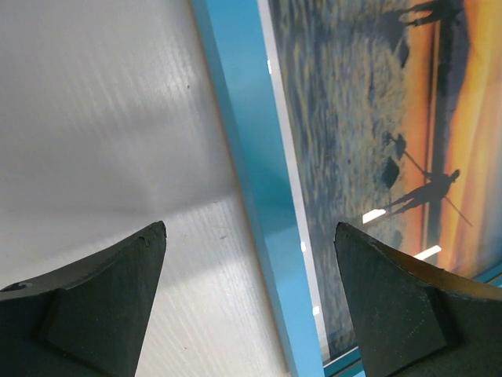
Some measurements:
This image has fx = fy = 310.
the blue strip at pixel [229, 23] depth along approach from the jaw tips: 4.5 centimetres
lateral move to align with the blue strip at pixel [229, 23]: Left by 0.8 centimetres
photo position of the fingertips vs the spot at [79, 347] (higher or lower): Higher
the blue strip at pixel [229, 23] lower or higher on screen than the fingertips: Higher
